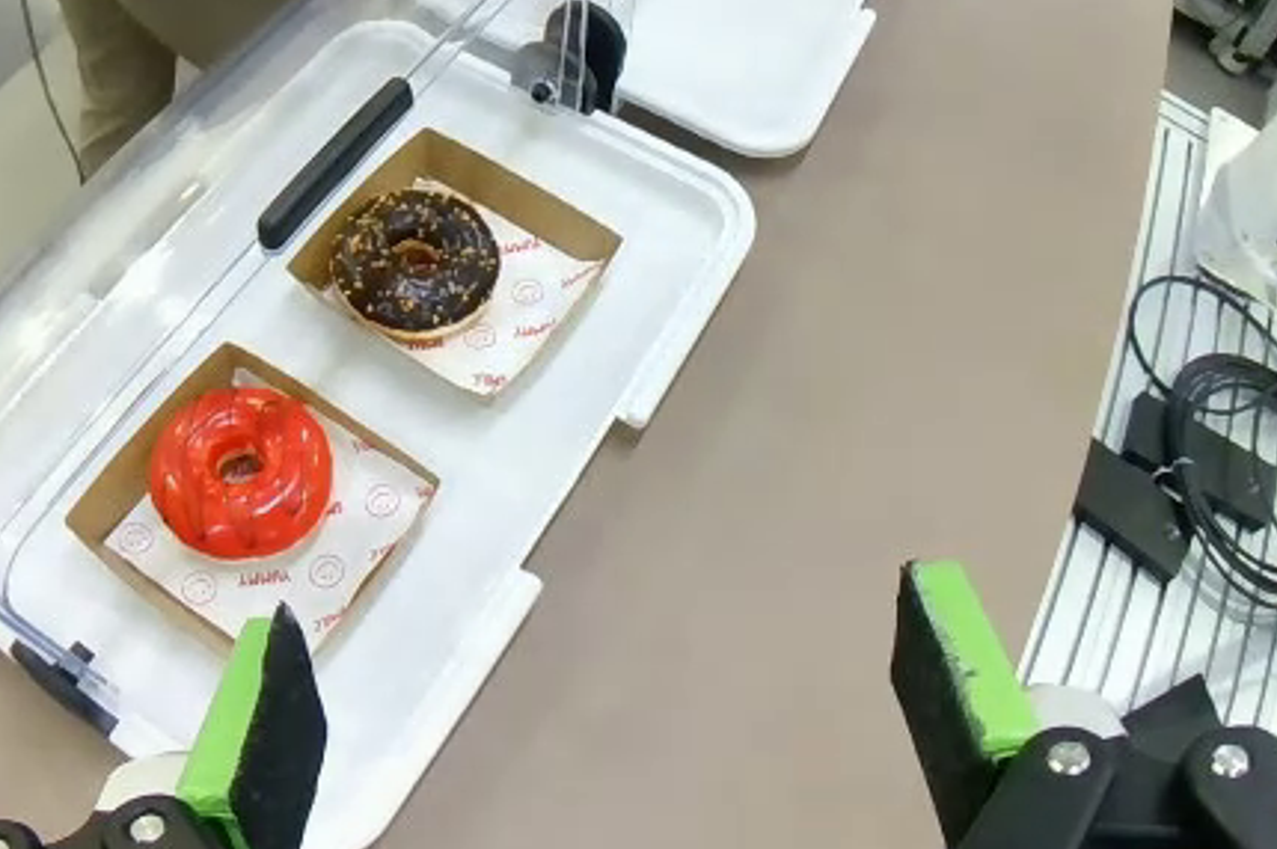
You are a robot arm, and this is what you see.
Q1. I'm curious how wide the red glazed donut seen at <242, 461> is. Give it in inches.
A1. Something like 3.6 inches.

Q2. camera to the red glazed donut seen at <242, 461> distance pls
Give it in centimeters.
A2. The red glazed donut seen at <242, 461> sits about 52.1 centimeters away.

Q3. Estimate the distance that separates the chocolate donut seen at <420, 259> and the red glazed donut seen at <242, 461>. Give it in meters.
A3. Roughly 0.152 meters.

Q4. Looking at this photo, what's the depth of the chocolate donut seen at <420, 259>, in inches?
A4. 23.4 inches.

